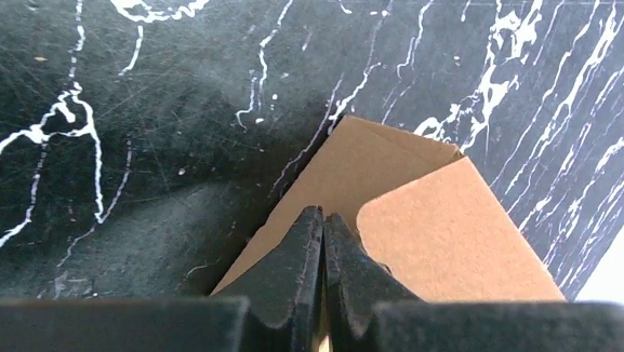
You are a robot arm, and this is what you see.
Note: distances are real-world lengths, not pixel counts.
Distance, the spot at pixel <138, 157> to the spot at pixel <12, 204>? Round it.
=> 3 cm.
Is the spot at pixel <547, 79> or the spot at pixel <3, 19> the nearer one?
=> The spot at pixel <3, 19>.
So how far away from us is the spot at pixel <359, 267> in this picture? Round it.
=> 10 cm.
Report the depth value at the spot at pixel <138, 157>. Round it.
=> 13 cm.
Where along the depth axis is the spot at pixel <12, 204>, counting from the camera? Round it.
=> 12 cm.
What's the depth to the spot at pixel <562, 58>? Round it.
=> 27 cm.
